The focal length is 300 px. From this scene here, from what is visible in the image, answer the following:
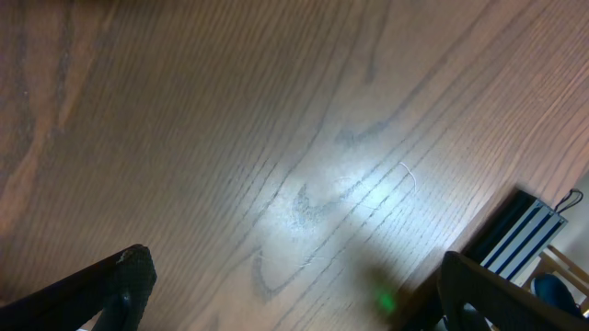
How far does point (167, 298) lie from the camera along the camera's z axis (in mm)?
268

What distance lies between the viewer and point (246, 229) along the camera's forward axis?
0.259 m

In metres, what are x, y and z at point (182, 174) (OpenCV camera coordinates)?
(-0.085, 0.008, 0.232)

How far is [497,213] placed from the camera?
309mm

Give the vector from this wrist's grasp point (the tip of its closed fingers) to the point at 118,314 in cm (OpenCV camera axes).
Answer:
(-4.8, 0.7, -1.2)

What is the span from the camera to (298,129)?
0.238m

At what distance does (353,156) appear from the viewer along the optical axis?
25.5cm

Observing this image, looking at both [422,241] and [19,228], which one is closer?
[19,228]

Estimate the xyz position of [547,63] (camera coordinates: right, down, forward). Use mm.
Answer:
(224, -88, 260)

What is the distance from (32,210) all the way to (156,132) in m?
0.110

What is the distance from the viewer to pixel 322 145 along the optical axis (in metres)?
0.246

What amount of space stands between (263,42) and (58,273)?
246mm

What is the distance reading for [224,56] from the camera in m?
0.210

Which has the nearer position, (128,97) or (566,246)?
(128,97)

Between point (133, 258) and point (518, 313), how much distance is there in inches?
3.80

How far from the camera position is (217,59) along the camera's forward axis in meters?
0.210

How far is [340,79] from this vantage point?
0.757ft

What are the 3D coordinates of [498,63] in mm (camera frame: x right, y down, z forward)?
(175, -85, 251)

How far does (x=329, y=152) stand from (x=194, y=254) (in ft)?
0.476

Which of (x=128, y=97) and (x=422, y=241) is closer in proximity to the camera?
(x=128, y=97)

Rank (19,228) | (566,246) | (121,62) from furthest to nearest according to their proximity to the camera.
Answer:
(566,246) → (19,228) → (121,62)

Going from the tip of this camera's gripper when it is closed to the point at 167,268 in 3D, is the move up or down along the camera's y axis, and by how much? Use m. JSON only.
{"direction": "down", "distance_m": 0.056}

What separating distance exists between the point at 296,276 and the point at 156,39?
0.759 feet

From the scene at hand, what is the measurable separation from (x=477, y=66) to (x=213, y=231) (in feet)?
0.858

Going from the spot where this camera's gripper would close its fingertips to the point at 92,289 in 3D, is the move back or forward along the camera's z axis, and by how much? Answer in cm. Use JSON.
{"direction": "back", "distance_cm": 2.5}

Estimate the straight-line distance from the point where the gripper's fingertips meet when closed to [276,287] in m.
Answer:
0.209

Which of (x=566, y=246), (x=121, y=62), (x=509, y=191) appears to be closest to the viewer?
(x=121, y=62)
